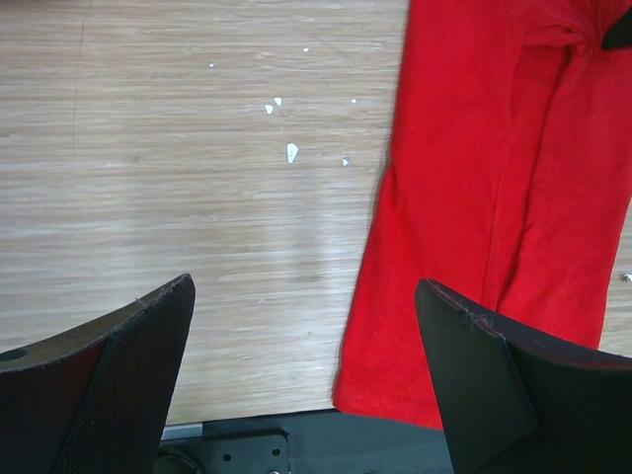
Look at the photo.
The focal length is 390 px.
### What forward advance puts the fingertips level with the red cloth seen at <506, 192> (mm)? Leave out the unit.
173

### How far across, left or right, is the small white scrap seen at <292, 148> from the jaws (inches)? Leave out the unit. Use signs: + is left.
+0.6

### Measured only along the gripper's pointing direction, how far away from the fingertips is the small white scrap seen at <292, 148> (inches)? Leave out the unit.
7.4

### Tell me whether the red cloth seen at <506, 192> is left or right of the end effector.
right

